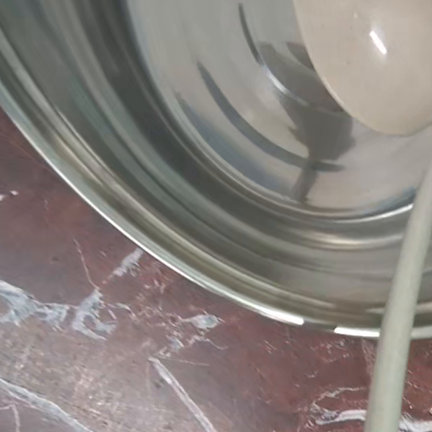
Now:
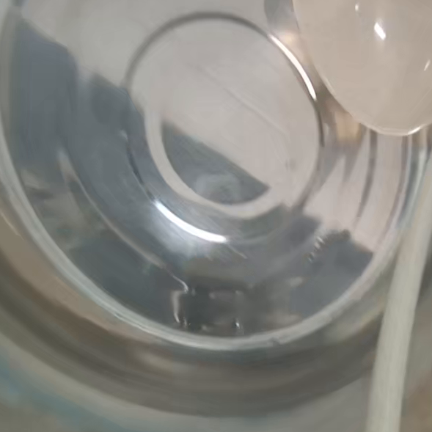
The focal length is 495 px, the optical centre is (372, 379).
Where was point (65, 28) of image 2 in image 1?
out of view
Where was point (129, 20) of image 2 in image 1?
out of view
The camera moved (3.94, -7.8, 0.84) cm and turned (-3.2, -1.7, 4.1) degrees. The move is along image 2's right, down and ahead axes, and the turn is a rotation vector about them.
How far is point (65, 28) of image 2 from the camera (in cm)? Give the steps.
Match in image 1: out of view, so can't triangulate
Estimated depth ≈ 19.7 cm
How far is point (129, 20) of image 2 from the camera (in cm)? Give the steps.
Match in image 1: out of view, so can't triangulate
Estimated depth ≈ 20.2 cm
